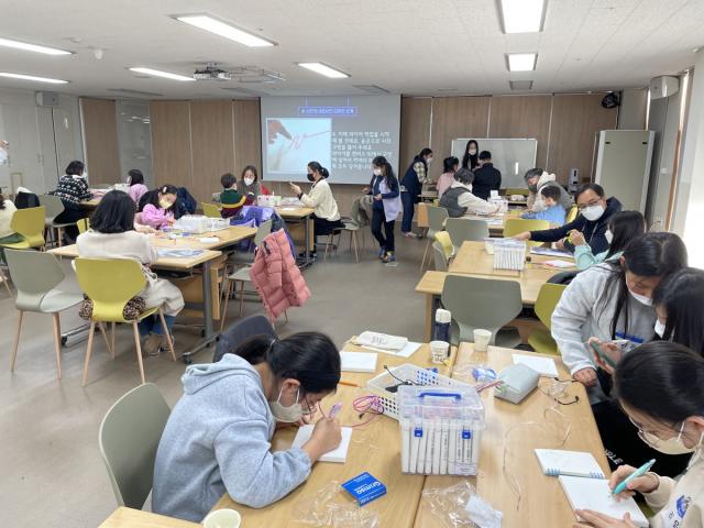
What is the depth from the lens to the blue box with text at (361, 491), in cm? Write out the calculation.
Edge pixels: (341, 485), (386, 492)
Physical size across the view: about 12.2 cm
Size in the image = sqrt((386 - 341)^2 + (492 - 485)^2) = 46 px
Focal length: about 500 px
Depth = focal length * physical size / size in the image = 500 * 12.2 / 46 = 132.6 cm
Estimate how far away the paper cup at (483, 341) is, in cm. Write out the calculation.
Edge pixels: (482, 328), (482, 351)
Physical size across the view: about 10.1 cm
Size in the image = 351 - 328 = 23 px
Depth = focal length * physical size / size in the image = 500 * 10.1 / 23 = 219.6 cm
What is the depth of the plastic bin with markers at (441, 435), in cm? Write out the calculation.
Edge pixels: (439, 386), (439, 474)
Physical size across the view: about 24.5 cm
Size in the image = 474 - 386 = 88 px
Depth = focal length * physical size / size in the image = 500 * 24.5 / 88 = 139.2 cm
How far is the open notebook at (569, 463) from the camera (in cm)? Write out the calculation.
Edge pixels: (538, 462), (599, 465)
Physical size across the view: about 17.8 cm
Size in the image = sqrt((599 - 538)^2 + (465 - 462)^2) = 61 px
Depth = focal length * physical size / size in the image = 500 * 17.8 / 61 = 145.9 cm
